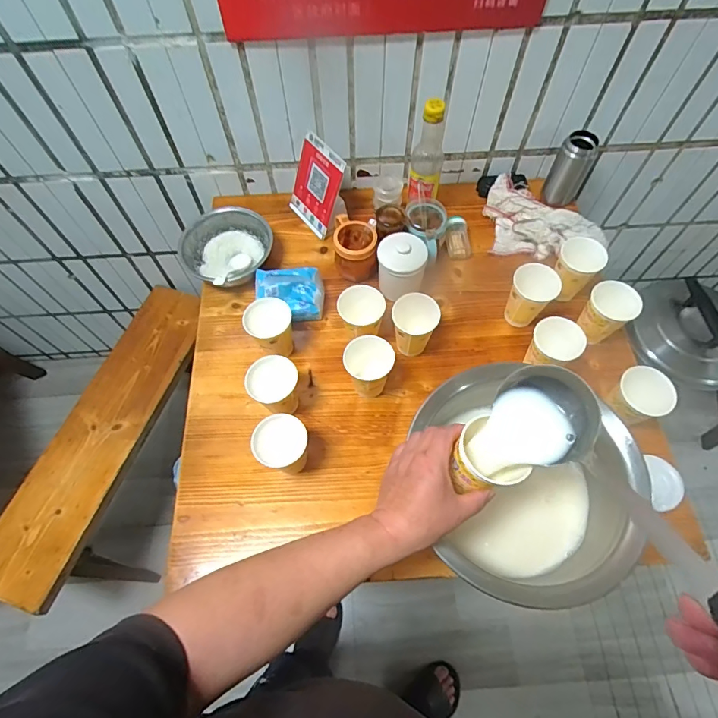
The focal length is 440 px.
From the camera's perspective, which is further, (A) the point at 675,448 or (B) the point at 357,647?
(A) the point at 675,448

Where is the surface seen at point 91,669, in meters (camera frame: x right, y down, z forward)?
(-0.170, 0.197, 0.277)

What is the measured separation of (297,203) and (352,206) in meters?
0.121

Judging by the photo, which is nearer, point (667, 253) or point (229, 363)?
point (229, 363)

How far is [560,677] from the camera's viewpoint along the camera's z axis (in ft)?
3.700

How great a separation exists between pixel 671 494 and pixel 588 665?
783 mm

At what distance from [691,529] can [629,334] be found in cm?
60.4

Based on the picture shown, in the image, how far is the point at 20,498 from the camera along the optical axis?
3.166 feet

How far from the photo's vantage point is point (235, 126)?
0.854m

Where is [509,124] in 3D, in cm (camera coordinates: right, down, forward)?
(30.0, -46.6, 86.8)

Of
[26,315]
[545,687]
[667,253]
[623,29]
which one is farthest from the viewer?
[26,315]

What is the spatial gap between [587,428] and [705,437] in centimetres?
132.2

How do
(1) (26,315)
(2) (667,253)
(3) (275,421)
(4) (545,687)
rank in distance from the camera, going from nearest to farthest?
1. (3) (275,421)
2. (4) (545,687)
3. (2) (667,253)
4. (1) (26,315)

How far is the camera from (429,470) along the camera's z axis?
43.8cm

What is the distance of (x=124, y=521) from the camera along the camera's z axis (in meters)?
1.312

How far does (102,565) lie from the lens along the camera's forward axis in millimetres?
1018

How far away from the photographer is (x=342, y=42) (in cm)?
72.5

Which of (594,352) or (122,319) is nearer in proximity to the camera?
(594,352)

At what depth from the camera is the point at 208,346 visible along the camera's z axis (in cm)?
81.5

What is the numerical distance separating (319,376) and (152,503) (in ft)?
3.075

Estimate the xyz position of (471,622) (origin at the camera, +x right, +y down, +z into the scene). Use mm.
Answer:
(304, 711, 1175)

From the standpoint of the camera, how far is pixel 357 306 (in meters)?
0.741

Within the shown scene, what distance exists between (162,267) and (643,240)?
132.4cm
